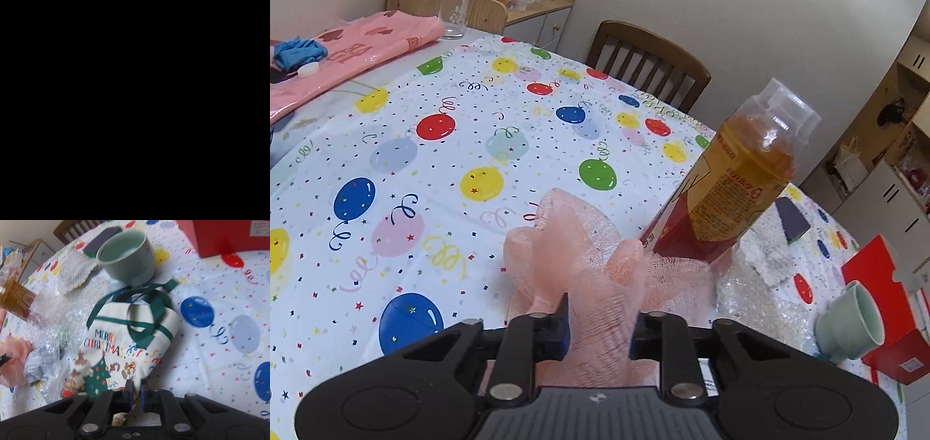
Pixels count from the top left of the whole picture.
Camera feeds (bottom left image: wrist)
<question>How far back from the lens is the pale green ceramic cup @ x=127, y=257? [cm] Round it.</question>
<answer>about 20 centimeters</answer>
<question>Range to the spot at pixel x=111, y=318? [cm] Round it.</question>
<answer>about 17 centimeters</answer>
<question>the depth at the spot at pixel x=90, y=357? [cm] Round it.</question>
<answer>about 18 centimeters</answer>
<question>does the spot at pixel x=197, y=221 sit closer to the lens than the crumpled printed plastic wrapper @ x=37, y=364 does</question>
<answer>yep</answer>
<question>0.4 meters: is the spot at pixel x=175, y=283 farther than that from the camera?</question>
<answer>nope</answer>
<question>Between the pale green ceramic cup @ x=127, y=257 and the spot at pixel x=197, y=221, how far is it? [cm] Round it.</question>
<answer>about 12 centimeters</answer>
